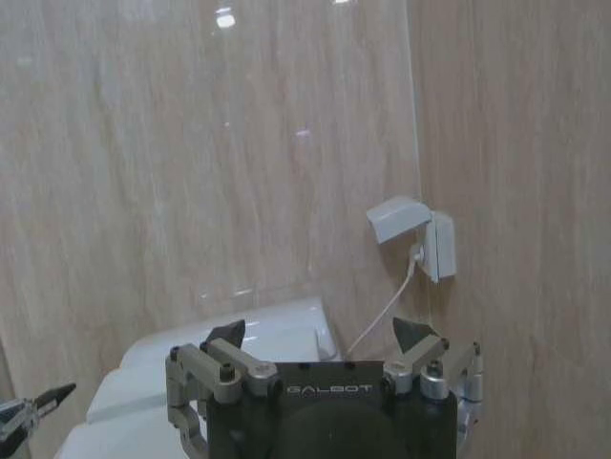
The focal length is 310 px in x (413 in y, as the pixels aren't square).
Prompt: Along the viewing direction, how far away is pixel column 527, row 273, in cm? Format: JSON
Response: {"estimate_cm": 41.3}

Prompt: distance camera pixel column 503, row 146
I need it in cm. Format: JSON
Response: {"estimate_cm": 43.6}

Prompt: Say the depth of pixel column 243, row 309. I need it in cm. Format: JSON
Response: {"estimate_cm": 71.6}

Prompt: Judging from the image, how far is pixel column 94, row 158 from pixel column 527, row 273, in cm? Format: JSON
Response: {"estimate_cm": 81.0}

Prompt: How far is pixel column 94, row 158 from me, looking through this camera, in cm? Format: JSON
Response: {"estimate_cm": 66.0}

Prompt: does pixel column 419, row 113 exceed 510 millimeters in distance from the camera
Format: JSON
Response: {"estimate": true}

